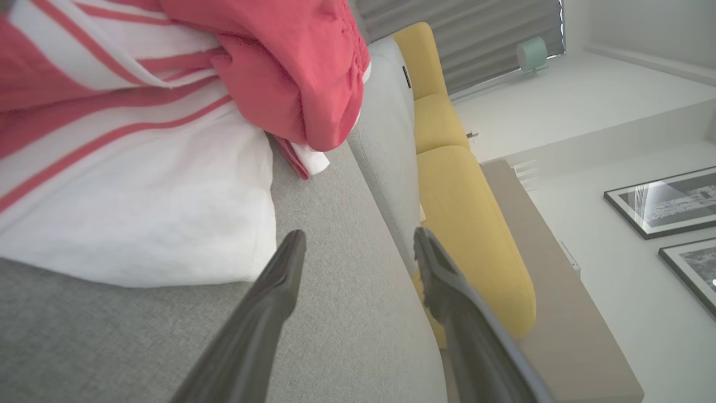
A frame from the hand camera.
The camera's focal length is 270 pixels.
When you look at this picture and think about how far things are from the camera, which would you say is nearer, pixel (560, 24) or pixel (71, 248)?
pixel (71, 248)

distance from camera to pixel (286, 252), in feet?
0.3 feet

Estimate the distance from the camera to pixel (485, 14). Give it in feet.
9.9 feet

Depth of pixel (646, 42) from the viewer, in feet?
7.2 feet

